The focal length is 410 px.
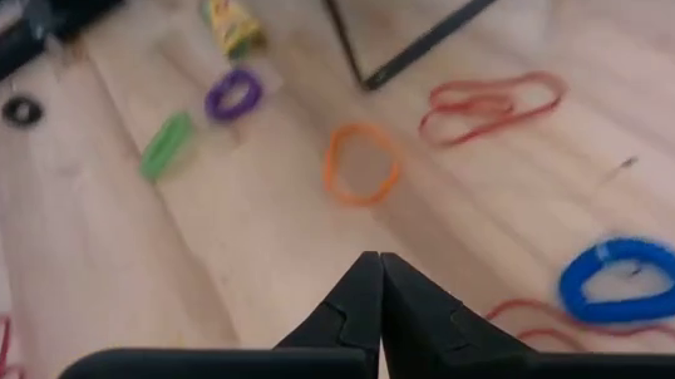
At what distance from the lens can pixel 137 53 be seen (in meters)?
0.435

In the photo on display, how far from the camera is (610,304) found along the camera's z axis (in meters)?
0.185

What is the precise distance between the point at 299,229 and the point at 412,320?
200mm

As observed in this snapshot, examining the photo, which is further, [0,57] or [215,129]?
[0,57]

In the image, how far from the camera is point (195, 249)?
28.4 centimetres

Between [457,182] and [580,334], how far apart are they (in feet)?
0.341

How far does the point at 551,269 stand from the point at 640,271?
3.9 centimetres

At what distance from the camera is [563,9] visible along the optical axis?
0.290 meters

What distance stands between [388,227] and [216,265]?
118 millimetres

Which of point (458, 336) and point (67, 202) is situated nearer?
point (458, 336)

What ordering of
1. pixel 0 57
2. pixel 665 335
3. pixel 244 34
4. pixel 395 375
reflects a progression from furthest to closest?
pixel 0 57 > pixel 244 34 > pixel 665 335 > pixel 395 375

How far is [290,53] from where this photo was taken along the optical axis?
0.358 meters

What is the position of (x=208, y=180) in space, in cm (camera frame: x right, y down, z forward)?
(-9.8, -0.7, 31.3)

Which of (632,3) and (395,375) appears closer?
(395,375)

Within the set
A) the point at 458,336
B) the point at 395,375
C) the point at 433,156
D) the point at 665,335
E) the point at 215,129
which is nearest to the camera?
the point at 458,336

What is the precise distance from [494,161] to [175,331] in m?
0.228

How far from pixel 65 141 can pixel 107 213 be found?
122 millimetres

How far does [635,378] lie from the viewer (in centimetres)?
3.2

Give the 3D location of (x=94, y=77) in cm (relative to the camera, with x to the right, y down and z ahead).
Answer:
(-25.8, -11.9, 43.7)

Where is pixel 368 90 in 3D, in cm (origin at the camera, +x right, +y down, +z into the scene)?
(2.3, -7.4, 30.7)

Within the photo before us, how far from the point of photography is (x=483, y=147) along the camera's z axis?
0.255m

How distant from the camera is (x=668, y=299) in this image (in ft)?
0.586

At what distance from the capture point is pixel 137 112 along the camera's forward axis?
382mm
